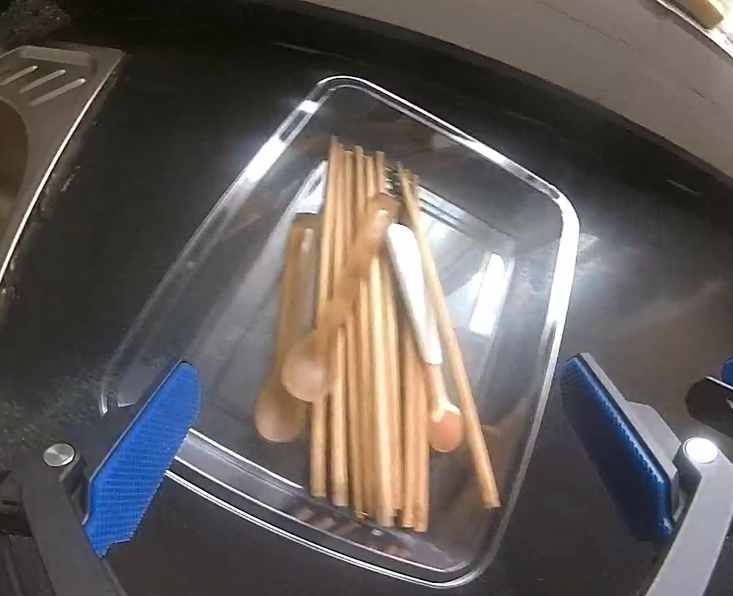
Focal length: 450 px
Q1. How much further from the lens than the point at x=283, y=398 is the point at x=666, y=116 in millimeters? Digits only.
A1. 137

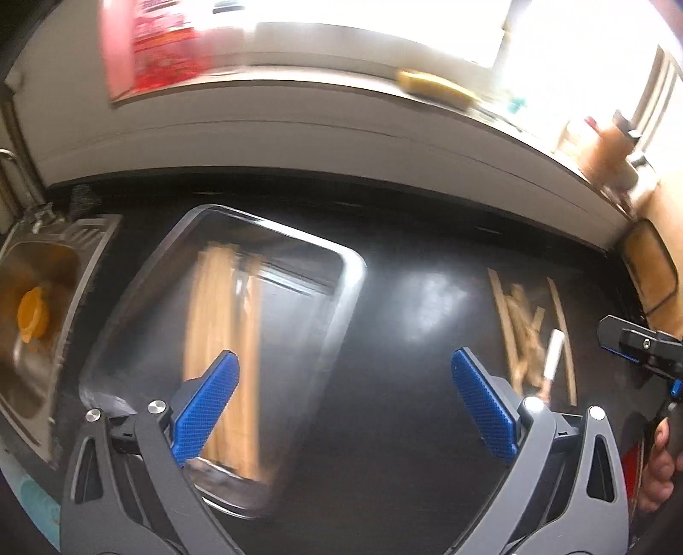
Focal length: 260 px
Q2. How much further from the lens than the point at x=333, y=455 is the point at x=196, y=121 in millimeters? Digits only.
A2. 64

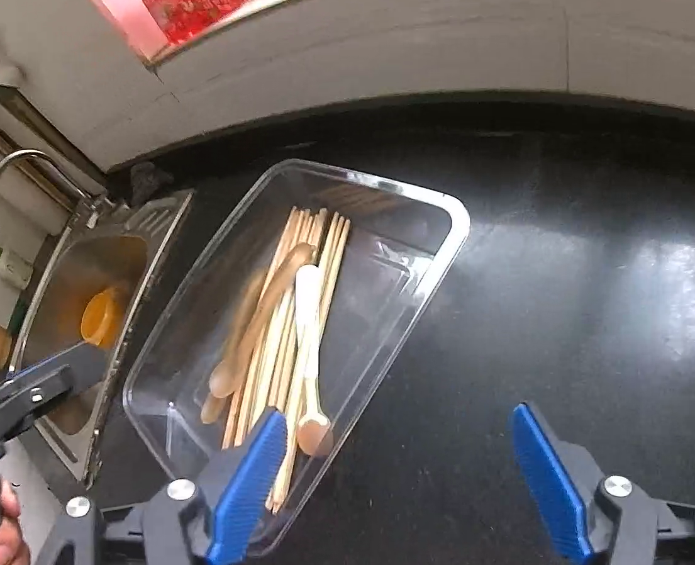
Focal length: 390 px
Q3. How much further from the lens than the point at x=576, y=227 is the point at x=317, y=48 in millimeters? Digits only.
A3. 70

